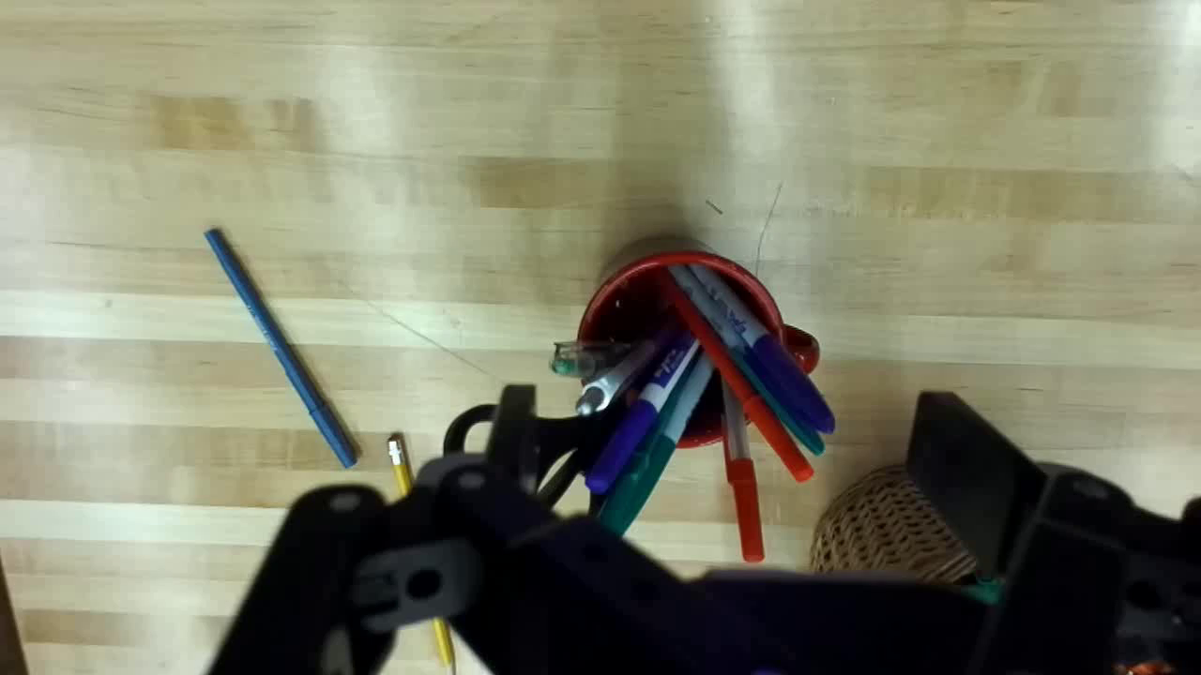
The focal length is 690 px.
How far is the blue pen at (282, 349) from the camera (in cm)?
37.5
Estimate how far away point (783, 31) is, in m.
0.336
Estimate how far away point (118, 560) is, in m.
0.429
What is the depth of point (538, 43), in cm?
34.0
